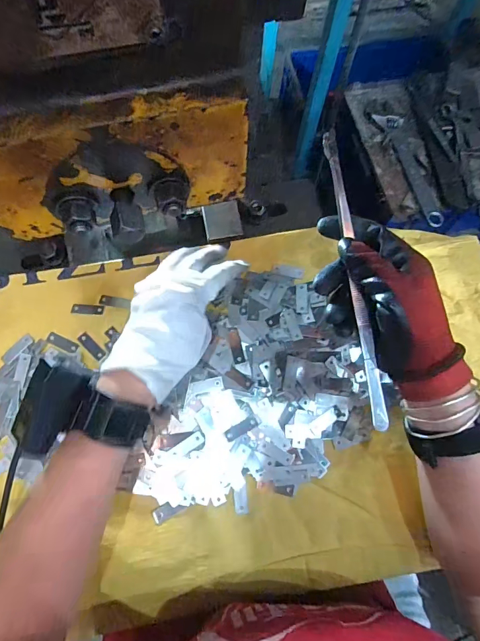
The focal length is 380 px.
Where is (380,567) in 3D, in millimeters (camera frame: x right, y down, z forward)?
(128, 224, 346)

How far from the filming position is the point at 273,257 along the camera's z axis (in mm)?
430

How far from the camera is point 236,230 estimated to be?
1.405 feet

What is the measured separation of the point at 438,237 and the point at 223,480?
13.75 inches

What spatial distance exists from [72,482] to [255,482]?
0.161 meters

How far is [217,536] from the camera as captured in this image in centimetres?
34.3

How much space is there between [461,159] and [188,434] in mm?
720

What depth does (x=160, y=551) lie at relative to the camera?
33.9 cm

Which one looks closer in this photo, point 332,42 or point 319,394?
point 332,42

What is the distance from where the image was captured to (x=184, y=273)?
1.135ft

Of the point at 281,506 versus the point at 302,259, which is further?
the point at 302,259

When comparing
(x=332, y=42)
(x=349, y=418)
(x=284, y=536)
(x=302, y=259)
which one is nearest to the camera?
(x=332, y=42)

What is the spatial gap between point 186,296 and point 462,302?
0.978ft

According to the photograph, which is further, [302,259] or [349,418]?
[302,259]

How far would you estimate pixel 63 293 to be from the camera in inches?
16.15

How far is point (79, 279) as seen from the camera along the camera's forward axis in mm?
413

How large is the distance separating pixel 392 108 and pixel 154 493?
0.812 metres

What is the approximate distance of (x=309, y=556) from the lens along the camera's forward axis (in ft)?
1.102

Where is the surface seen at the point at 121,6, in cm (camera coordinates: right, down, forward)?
(-4.8, -12.7, 15.4)

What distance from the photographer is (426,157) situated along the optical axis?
732 millimetres

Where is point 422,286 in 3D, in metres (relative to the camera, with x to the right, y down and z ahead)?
(0.136, -0.025, 0.285)

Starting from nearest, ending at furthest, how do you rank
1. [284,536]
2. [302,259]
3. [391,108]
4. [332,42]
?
[332,42]
[284,536]
[302,259]
[391,108]

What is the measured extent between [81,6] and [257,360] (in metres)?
0.300
